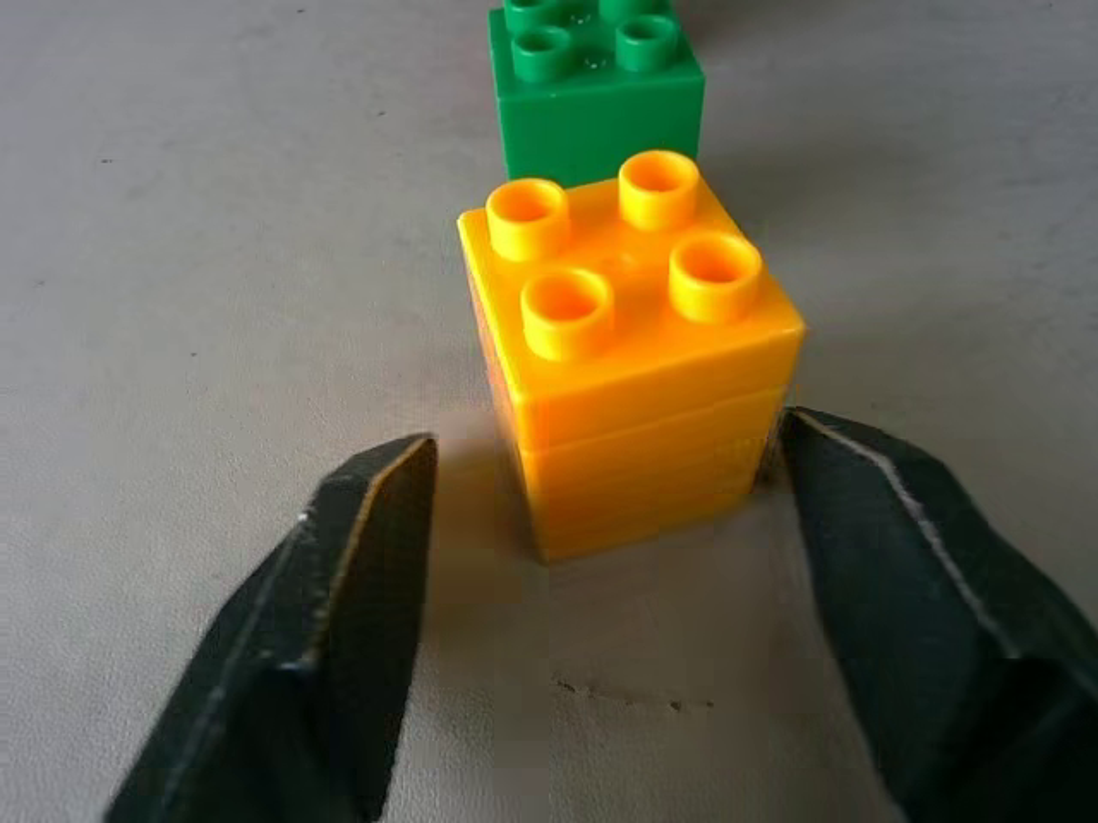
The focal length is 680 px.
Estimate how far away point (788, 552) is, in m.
0.09
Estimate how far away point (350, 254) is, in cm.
13.2
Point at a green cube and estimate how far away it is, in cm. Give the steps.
Location: (601, 81)
Edges: (496, 93), (702, 93)
Size in pixels = 702 - 496 = 206 px
Physical size ≈ 3.1 cm
Distance from the camera = focal length · physical size / size in pixels = 680 · 3.1 / 206 = 10.2 cm
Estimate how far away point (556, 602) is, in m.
0.09
